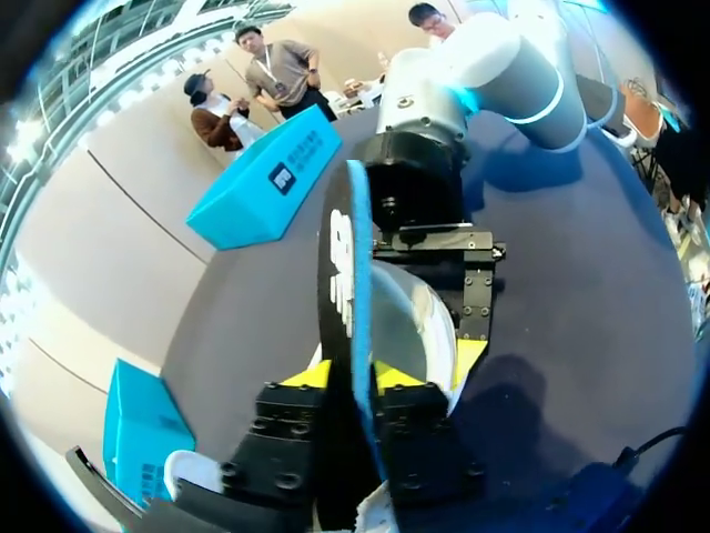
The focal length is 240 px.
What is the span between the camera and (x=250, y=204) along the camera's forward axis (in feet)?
1.219

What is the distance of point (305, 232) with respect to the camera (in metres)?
0.400

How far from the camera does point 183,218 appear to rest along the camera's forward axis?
129.4 cm

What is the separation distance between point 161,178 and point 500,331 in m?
1.866

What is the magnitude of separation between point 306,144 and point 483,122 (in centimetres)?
39.1

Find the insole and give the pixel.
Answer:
(353, 278)

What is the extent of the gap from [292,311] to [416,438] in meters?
0.266

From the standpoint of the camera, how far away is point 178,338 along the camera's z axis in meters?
0.465

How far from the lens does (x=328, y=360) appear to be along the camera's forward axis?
0.378 ft

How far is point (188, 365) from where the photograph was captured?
0.371 m

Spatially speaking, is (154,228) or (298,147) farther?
(154,228)

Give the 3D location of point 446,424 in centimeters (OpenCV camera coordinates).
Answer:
(3.2, 5.3, 6.4)

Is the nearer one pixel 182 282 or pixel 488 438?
pixel 488 438

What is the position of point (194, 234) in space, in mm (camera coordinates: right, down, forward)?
(-1120, -259, 1371)

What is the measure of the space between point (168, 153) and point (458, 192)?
1.921m

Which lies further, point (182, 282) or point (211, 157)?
point (211, 157)

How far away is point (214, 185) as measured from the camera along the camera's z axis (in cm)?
56.8

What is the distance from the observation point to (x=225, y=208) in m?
0.385
